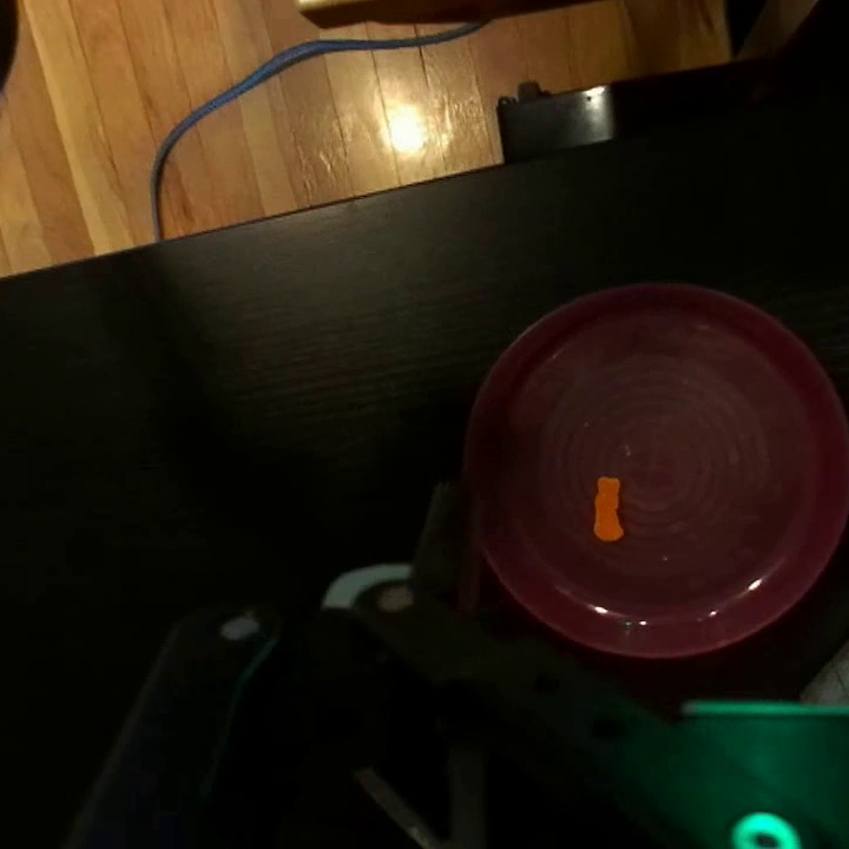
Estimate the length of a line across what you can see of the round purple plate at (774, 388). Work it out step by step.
Physical span ≈ 18.2 cm
Edge pixels: (630, 287), (689, 657)
Span in pixels = √((689 − 630)² + (657 − 287)²) = 375 px
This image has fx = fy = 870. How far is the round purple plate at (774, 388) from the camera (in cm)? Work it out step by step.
Distance from the camera = focal length × physical span / span in pixels = 870 × 18.2 / 375 = 42.2 cm
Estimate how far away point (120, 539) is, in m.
0.469
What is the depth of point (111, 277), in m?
0.443
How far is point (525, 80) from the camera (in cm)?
114.0
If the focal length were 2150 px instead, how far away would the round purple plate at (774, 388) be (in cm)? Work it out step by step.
Distance from the camera = focal length × physical span / span in pixels = 2150 × 18.2 / 375 = 104.3 cm
